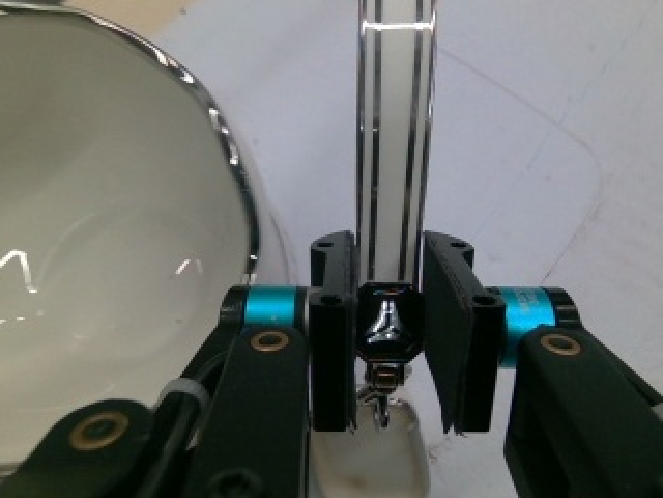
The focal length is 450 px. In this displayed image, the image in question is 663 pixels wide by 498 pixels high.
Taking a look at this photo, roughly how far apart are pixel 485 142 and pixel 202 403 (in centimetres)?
20.5

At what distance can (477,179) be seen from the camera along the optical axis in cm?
22.2

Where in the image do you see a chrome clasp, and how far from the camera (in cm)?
(382, 328), 11.2 cm

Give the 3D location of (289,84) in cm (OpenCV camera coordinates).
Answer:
(-2.3, -8.9, 24.4)

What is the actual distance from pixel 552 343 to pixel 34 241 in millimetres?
190

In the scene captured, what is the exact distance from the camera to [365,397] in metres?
0.115

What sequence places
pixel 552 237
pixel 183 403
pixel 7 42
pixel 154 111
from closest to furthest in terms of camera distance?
pixel 183 403 < pixel 7 42 < pixel 154 111 < pixel 552 237

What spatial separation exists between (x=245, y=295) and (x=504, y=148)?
0.609ft

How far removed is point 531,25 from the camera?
0.254 meters

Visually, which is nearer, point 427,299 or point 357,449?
point 427,299

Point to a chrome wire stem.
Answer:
[394, 125]

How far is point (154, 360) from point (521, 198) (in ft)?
0.599

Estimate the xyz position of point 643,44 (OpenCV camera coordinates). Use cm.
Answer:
(17.7, -11.6, 24.8)

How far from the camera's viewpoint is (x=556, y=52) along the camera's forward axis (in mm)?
247

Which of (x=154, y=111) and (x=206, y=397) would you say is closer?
(x=206, y=397)

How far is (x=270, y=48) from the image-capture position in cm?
25.2

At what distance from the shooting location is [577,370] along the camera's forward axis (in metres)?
0.063

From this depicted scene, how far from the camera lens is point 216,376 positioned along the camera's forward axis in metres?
0.073

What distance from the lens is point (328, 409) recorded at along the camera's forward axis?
0.267ft
